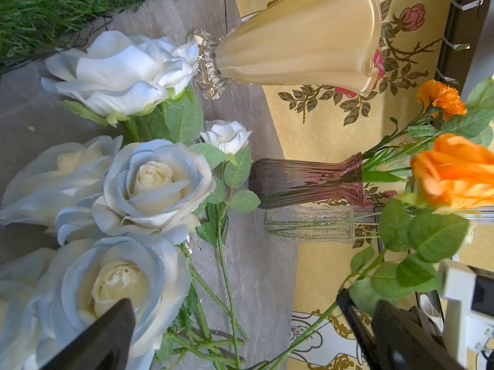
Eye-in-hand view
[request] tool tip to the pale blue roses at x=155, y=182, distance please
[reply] 106 millimetres
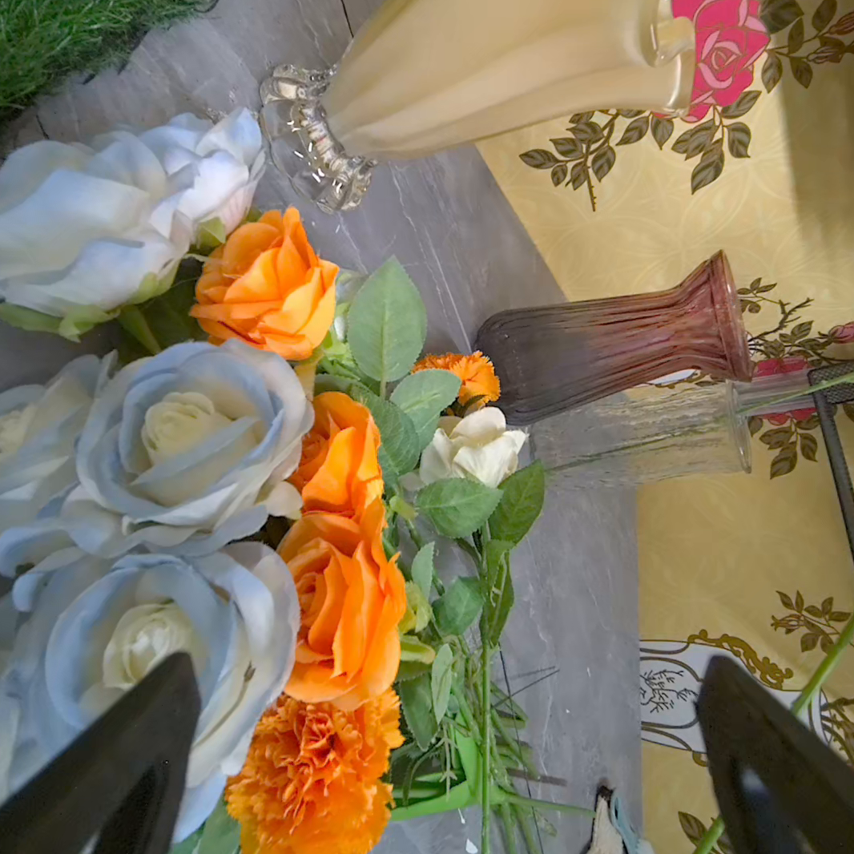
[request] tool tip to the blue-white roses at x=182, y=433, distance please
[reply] 118 millimetres
